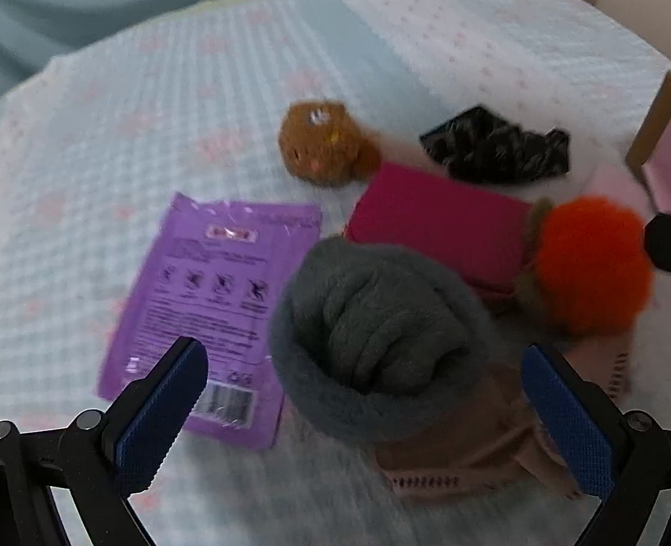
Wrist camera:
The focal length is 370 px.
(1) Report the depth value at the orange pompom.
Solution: ~5.6 inches.
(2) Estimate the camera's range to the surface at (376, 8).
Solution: ~17.8 inches.
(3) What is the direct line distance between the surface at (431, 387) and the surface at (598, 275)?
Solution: ~3.7 inches.
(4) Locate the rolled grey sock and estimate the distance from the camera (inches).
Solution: (375, 332), 5.2 inches
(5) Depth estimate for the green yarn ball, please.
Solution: Green yarn ball not found.
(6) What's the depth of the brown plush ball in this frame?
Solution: ~9.7 inches.
